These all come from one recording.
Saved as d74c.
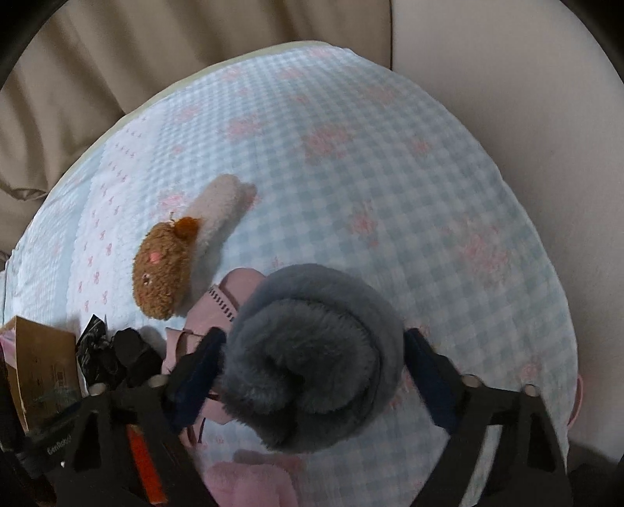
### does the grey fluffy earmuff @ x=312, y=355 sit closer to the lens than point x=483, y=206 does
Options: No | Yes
Yes

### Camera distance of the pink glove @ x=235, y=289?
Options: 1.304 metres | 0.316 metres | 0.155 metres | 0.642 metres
0.155 metres

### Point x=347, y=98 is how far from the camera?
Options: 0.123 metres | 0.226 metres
0.226 metres

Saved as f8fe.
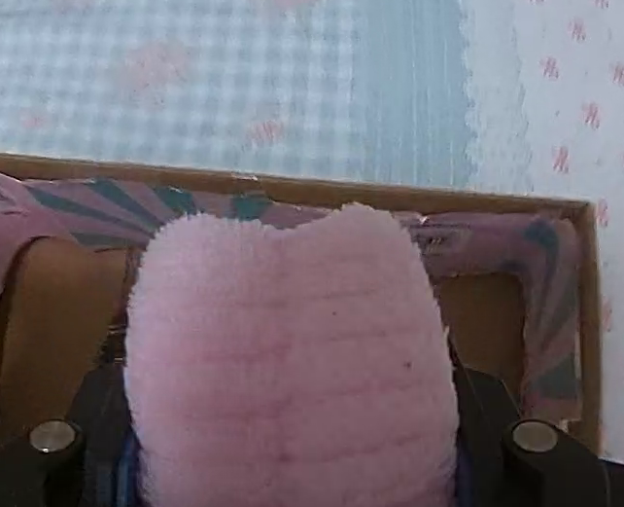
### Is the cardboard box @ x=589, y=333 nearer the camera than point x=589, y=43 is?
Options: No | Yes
Yes

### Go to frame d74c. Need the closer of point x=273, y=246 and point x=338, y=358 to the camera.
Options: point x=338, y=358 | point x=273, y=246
point x=338, y=358

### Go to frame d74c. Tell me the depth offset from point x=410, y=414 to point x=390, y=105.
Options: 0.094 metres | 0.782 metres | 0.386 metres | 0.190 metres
0.094 metres

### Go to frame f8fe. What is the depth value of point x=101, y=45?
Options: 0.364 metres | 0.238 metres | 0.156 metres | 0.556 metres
0.364 metres

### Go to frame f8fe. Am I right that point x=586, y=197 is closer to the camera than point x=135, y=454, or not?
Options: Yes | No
No

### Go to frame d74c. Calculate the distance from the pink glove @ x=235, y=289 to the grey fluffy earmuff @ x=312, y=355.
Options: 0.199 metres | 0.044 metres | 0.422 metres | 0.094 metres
0.094 metres

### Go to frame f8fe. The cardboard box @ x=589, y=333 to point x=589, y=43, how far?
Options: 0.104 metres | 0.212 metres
0.212 metres

